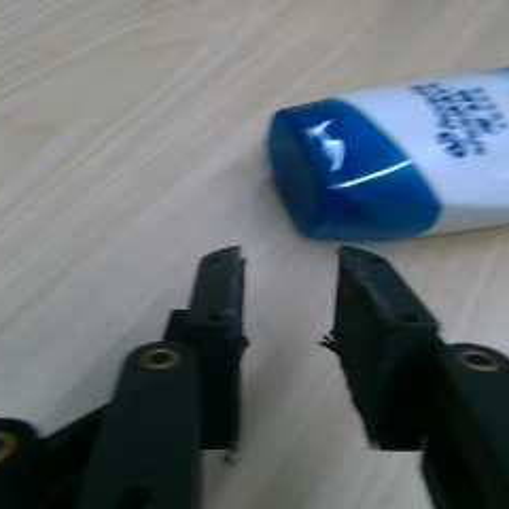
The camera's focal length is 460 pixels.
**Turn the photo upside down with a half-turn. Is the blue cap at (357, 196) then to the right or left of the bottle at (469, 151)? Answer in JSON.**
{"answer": "right"}

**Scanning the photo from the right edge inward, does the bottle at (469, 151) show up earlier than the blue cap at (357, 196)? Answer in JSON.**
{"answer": "yes"}

